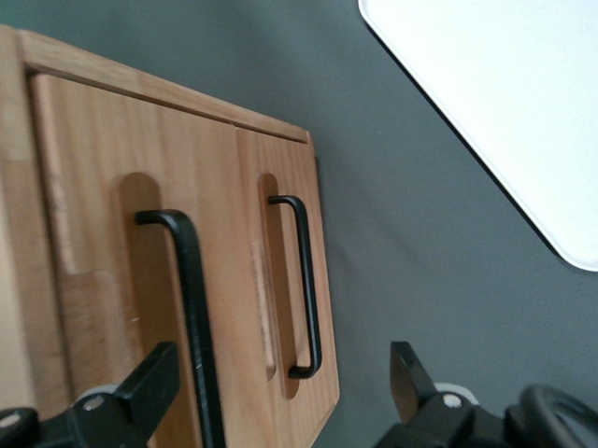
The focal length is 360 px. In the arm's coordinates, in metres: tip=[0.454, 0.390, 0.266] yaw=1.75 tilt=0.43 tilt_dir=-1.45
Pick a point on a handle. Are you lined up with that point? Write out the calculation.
Handle: at (295, 372)
Where the gripper would land: (400, 245)
Error right in the picture ≈ -0.071 m
Error up in the picture ≈ -0.103 m
Picture right, in the arm's axes = (cos(yaw), sin(yaw)) = (cos(1.75), sin(1.75)) = (-0.178, 0.984)
Picture up, in the arm's axes = (-sin(yaw), cos(yaw)) = (-0.984, -0.178)
Move = error right × picture right + error up × picture up = -0.071 × (-0.178, 0.984) + (-0.103) × (-0.984, -0.178) = (0.114, -0.052) m
New position = tip + move = (0.454, 0.390) + (0.114, -0.052) = (0.568, 0.338) m
Distance to move = √(0.114² + (-0.052)²) = 0.125 m
Lined up (within 0.02 m)? 0.125 ≥ 0.02, so no
